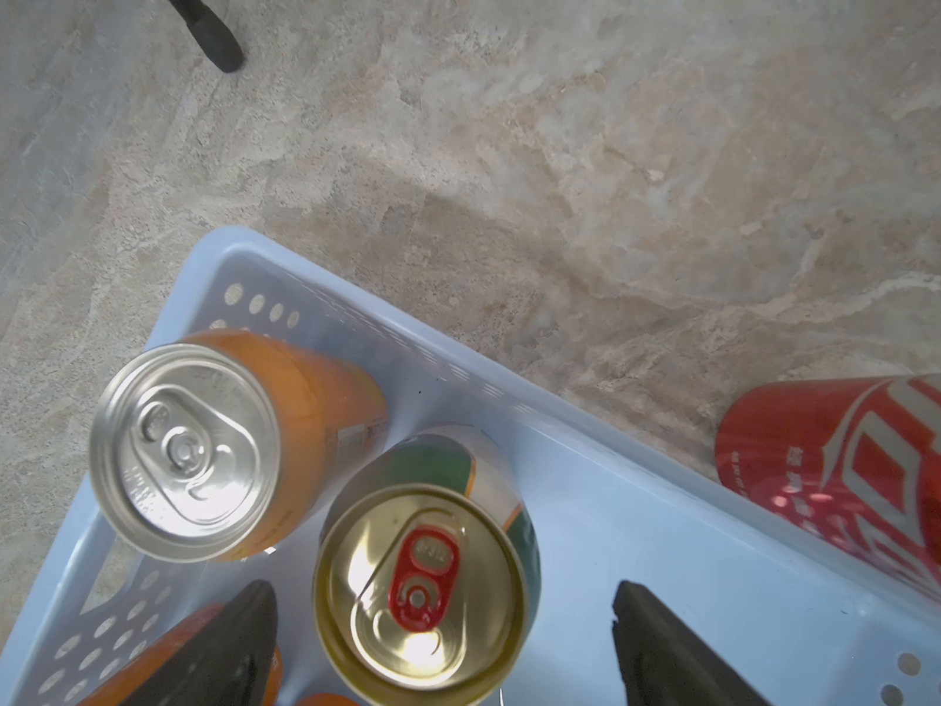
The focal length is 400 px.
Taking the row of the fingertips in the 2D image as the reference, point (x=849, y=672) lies below it.
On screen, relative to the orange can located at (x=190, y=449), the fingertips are lower.
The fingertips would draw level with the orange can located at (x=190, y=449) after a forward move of 2.4 cm.
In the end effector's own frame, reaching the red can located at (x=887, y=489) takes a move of 12.8 cm right, 0.9 cm up and 2.7 cm forward.
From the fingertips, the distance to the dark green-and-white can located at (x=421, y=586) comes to 0.8 cm.
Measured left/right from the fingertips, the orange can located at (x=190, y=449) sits 6.9 cm left.
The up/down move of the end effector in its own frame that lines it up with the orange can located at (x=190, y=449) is 2.3 cm up.
